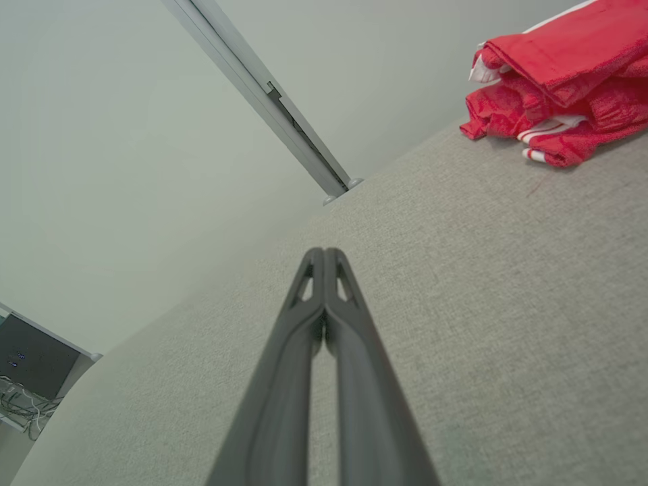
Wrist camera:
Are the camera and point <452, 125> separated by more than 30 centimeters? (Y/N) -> Y
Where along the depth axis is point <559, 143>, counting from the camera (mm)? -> 212 millimeters
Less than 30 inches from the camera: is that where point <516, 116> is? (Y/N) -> Y
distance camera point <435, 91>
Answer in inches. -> 23.6 inches
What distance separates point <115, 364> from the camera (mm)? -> 516 millimeters
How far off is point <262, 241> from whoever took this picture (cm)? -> 79.8 centimeters
